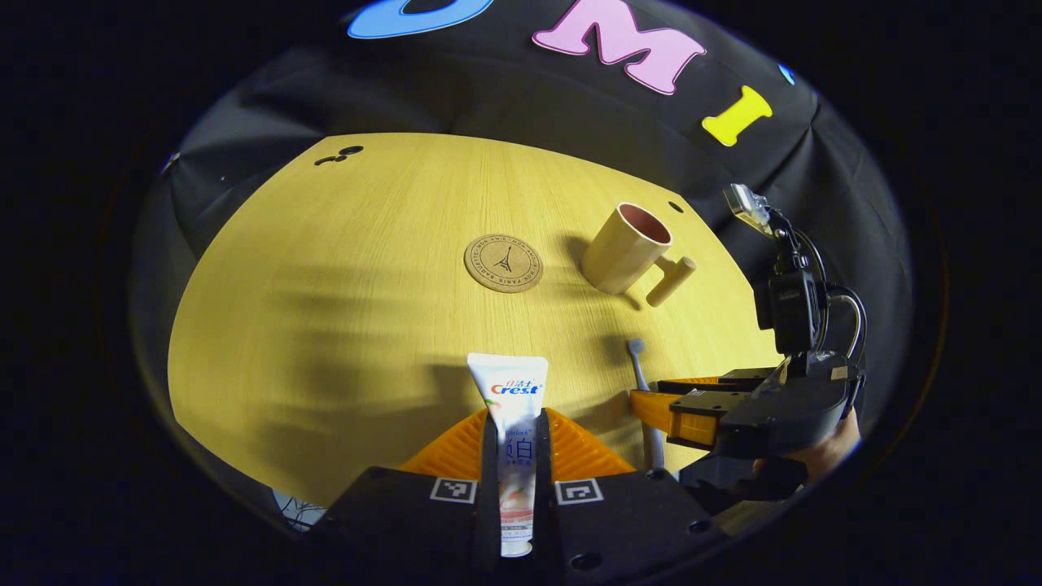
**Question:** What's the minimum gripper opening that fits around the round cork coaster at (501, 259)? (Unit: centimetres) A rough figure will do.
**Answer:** 9 cm.

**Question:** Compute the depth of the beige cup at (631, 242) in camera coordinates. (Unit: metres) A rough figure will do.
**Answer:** 0.24 m.

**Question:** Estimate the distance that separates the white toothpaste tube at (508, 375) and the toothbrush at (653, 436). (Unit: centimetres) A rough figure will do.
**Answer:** 19 cm.

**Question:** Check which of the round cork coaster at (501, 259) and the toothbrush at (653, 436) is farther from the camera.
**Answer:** The round cork coaster.

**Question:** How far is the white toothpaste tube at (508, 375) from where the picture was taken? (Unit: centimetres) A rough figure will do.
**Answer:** 12 cm.

